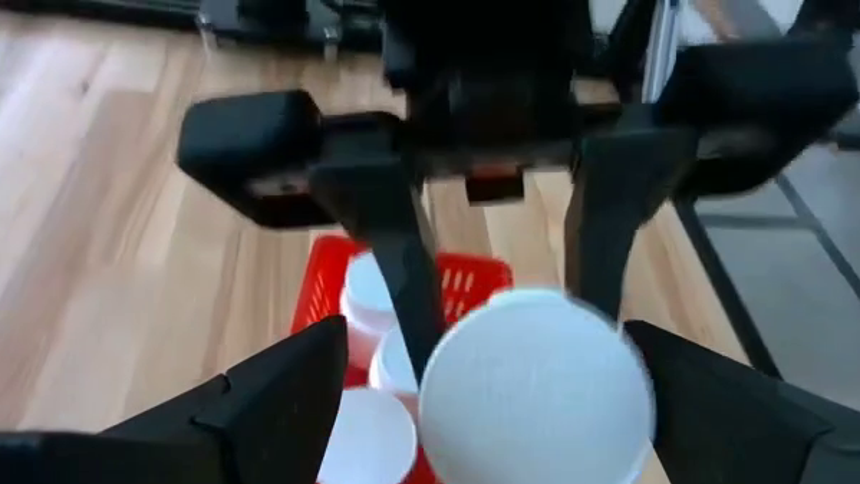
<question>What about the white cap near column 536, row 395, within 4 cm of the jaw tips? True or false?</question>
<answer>true</answer>
